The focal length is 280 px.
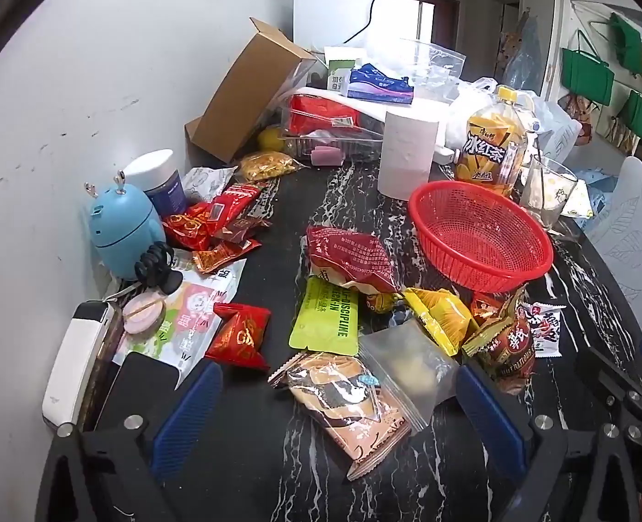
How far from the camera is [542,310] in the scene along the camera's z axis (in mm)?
218

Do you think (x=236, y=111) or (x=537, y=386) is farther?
(x=236, y=111)

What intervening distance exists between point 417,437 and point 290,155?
47.4 centimetres

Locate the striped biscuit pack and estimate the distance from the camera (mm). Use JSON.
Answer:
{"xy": [351, 407], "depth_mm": 173}

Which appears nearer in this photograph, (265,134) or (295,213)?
(295,213)

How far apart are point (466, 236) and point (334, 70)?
0.534 meters

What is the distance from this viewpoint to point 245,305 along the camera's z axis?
0.809 feet

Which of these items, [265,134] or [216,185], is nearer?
[216,185]

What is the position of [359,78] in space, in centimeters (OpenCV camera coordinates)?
(7.1, -37.0, 48.1)

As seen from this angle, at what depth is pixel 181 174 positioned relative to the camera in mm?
456

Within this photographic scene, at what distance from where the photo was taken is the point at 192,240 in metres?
0.300

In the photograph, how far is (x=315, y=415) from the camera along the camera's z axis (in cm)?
16.9

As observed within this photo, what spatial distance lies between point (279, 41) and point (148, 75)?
0.216 m

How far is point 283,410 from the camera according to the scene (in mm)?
192

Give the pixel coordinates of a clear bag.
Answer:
[411,365]

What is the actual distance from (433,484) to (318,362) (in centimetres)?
12.9

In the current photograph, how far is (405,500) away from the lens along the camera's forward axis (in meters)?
0.136

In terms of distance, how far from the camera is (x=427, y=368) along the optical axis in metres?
0.166

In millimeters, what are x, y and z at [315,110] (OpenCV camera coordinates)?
(-13, -292, 491)
